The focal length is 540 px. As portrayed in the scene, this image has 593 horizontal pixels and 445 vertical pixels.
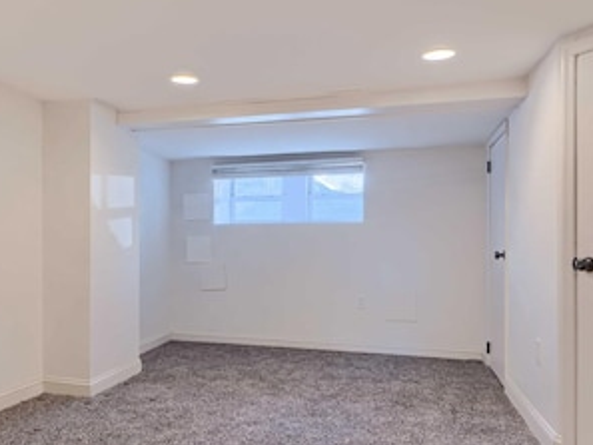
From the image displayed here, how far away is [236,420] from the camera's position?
10.3ft

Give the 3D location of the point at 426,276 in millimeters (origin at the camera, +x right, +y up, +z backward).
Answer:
(1114, -503, -5224)

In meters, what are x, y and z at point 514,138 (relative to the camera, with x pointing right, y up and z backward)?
(1.32, 0.51, -3.80)

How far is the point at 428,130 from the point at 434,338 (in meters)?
1.90

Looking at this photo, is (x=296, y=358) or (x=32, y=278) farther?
(x=296, y=358)

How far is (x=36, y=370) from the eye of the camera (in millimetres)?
3347

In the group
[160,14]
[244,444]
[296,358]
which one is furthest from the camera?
[296,358]

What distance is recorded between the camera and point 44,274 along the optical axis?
11.2 ft

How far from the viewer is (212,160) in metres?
5.53

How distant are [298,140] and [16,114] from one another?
7.51ft

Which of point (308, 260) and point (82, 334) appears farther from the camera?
point (308, 260)

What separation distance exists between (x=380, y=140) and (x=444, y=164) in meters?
0.72

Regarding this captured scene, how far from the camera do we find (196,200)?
5.57m

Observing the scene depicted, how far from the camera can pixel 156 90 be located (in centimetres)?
334

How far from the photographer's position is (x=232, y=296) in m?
5.52

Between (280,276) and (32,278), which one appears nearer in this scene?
(32,278)

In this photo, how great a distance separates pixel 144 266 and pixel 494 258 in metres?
3.01

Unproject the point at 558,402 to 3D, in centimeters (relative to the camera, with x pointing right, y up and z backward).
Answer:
(120, -86, -283)

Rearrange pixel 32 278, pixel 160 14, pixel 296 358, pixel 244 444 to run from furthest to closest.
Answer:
pixel 296 358 → pixel 32 278 → pixel 244 444 → pixel 160 14

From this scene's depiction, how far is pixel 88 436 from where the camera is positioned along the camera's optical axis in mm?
2679

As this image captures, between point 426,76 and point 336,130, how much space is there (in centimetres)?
107

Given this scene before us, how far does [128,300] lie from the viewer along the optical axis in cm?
388

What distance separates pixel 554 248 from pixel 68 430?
2642 millimetres
